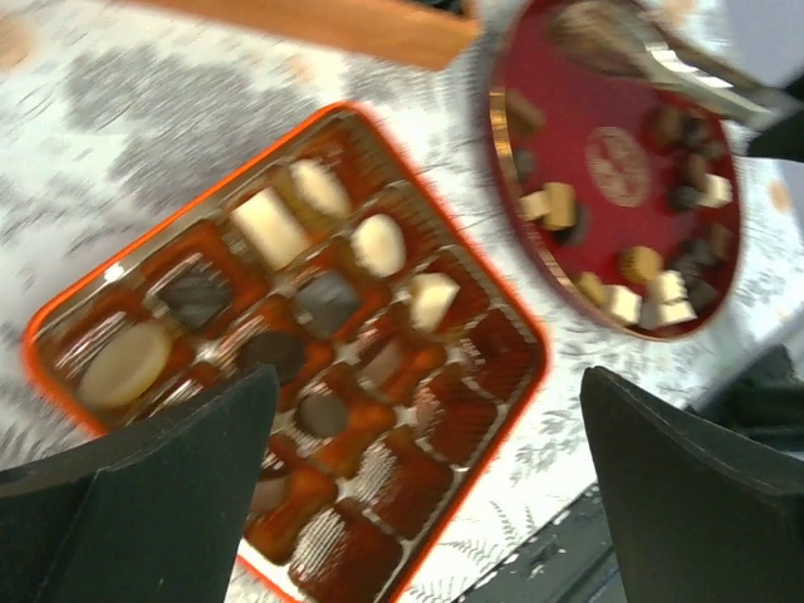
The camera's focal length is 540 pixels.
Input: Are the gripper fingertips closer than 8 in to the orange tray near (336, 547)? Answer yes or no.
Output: yes
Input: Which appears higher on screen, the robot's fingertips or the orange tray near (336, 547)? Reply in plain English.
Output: The robot's fingertips are higher in the photo.
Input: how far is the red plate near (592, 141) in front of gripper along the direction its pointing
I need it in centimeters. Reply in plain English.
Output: Along where the gripper points, the separation between its tips and the red plate near (592, 141) is 30.7 cm.
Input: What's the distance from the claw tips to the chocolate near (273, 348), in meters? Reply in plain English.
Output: The straight-line distance between the gripper tips and the chocolate near (273, 348) is 0.130 m.
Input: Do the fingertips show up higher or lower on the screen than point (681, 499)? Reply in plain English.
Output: In the image, the fingertips appear higher than point (681, 499).
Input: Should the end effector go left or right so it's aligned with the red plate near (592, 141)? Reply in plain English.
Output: For alignment with the red plate near (592, 141), the direction of travel is right.
